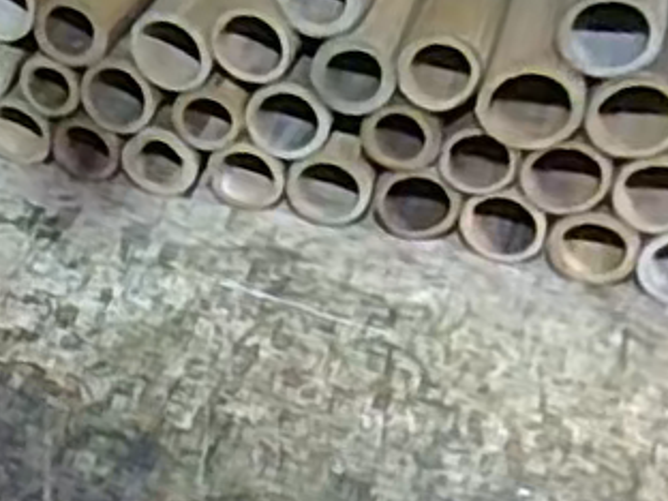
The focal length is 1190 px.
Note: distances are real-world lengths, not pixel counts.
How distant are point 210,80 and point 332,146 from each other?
0.307ft

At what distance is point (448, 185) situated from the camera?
815mm

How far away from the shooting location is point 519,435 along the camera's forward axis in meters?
0.713

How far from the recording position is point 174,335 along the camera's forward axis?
749mm

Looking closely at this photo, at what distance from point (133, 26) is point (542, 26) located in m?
0.260

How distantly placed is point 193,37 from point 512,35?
0.652ft

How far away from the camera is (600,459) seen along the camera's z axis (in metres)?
0.706

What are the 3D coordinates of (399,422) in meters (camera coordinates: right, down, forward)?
(0.036, 0.099, 0.710)

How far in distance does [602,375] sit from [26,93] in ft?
1.403

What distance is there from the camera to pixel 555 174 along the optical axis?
827 mm

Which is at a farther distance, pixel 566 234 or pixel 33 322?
pixel 566 234

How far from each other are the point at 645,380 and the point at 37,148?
43.8 cm

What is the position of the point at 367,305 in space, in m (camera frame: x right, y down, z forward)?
(0.020, 0.035, 0.790)

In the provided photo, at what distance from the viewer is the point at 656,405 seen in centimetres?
74.6

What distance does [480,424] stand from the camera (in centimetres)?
71.8

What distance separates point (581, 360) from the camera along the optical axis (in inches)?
30.34

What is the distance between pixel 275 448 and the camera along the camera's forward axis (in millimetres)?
685

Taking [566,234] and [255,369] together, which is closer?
[255,369]

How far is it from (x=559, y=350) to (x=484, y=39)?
0.644ft

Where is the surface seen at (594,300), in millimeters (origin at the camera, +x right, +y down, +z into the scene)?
(163, 32, 818)
